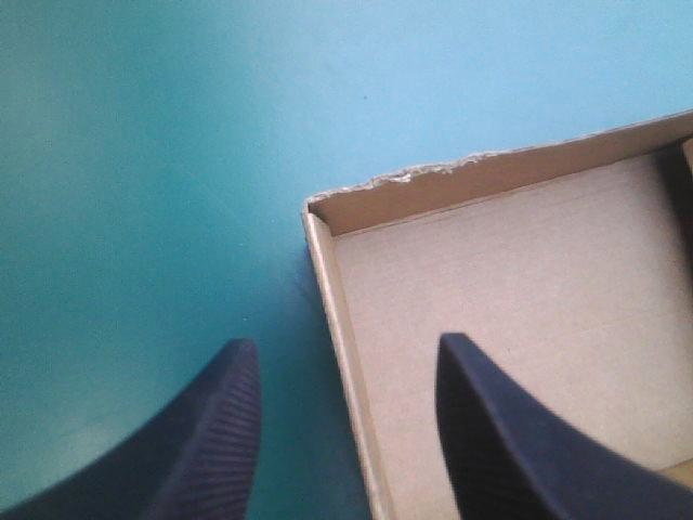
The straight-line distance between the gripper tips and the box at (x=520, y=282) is 22.2 cm.
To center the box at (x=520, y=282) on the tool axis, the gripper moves 10.5 cm right and 6.7 cm down.
